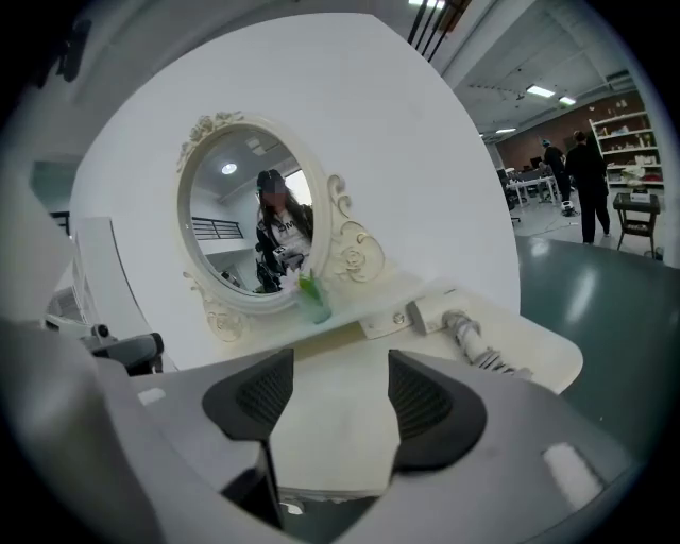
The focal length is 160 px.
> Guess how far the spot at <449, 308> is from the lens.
10.4 in
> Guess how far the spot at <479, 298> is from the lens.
13.4 in
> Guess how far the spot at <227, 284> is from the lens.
18.4 in
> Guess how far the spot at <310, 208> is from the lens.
16.6 in
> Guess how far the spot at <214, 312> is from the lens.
18.2 in
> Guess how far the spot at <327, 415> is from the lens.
9.1 in
